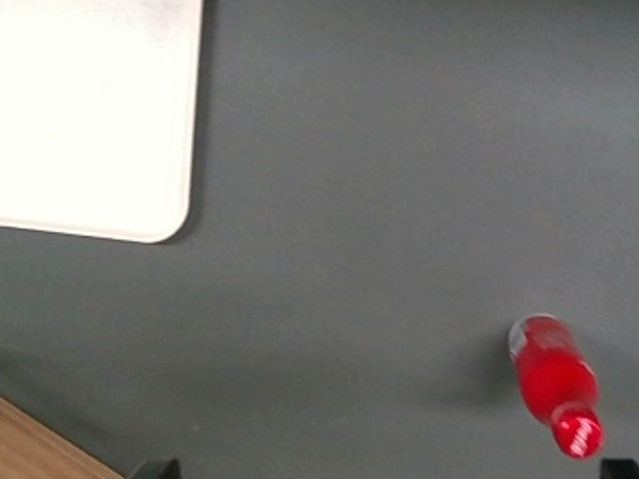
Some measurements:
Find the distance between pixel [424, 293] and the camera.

58.8 centimetres

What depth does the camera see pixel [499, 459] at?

60.0 centimetres

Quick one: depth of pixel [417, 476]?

61.4 centimetres

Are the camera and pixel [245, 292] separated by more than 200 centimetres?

no

